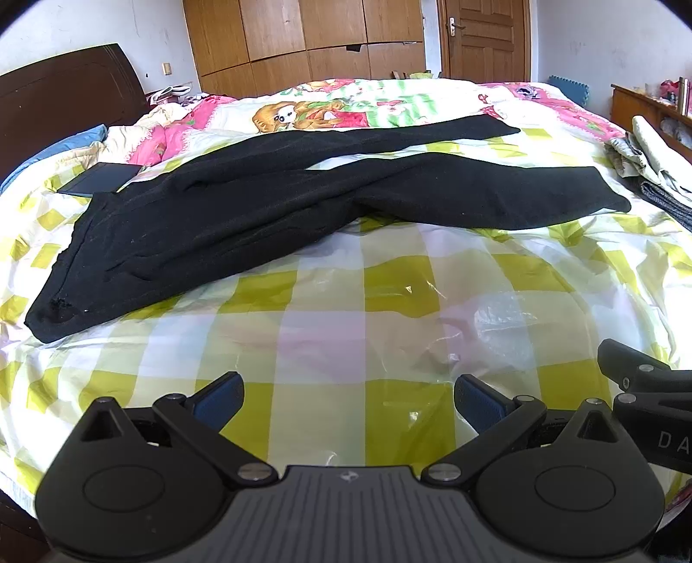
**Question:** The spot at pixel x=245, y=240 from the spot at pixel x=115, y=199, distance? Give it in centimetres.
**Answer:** 34

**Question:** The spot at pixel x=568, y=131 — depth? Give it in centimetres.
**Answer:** 55

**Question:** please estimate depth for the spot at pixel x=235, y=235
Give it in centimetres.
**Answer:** 32

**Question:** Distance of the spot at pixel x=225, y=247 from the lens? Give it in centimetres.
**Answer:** 30

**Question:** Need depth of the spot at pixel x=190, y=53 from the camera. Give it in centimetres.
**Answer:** 161

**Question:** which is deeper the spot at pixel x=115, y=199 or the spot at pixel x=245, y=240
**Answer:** spot at pixel x=115, y=199

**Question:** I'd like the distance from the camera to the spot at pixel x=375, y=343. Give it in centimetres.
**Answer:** 20

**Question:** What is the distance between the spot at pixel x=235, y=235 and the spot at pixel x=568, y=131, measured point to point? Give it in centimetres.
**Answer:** 75

